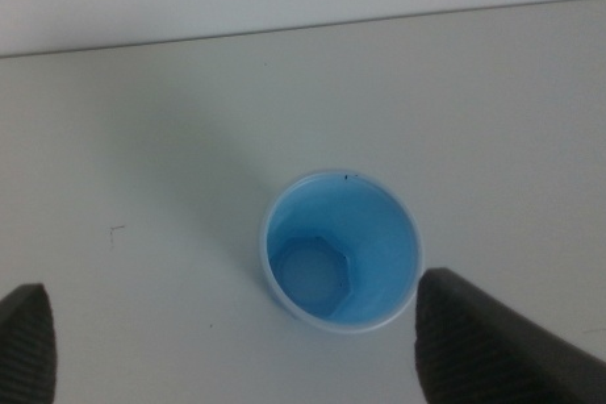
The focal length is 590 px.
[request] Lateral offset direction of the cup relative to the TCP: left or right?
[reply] right
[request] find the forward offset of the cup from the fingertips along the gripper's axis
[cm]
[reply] 19.1
